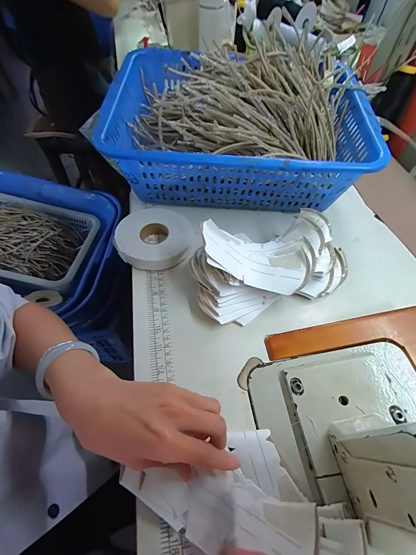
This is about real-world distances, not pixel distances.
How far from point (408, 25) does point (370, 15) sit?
59.98 inches

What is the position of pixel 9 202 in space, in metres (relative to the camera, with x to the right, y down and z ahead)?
(-0.613, -0.225, 0.841)

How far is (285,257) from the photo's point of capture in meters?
0.343

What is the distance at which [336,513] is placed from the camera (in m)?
0.211

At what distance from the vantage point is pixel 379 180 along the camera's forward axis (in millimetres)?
587

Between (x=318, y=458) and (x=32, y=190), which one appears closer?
(x=318, y=458)

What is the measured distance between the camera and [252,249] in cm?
36.0

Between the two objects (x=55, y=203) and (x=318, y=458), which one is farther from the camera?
(x=55, y=203)

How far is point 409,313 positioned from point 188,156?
1.101ft

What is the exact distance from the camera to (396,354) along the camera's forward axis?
0.292 metres

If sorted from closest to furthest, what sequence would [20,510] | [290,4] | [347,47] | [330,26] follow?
[20,510]
[290,4]
[347,47]
[330,26]

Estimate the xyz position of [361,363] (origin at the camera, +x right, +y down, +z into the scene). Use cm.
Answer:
(16.7, 9.4, 28.3)

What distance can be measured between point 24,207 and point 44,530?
2.857 feet

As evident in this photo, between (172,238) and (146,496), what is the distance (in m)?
0.299

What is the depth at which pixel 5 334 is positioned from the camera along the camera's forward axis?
0.868 feet

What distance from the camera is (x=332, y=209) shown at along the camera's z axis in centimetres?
46.0

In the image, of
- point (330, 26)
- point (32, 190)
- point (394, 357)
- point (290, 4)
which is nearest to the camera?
point (394, 357)

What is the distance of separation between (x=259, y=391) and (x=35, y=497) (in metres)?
0.248

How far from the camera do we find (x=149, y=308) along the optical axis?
34.7 cm

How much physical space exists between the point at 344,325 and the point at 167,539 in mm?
283

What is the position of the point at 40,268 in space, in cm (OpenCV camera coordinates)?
(-49.5, -2.3, 79.4)

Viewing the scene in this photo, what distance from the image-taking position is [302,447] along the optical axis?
248 mm

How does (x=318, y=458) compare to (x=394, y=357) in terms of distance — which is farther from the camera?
(x=394, y=357)
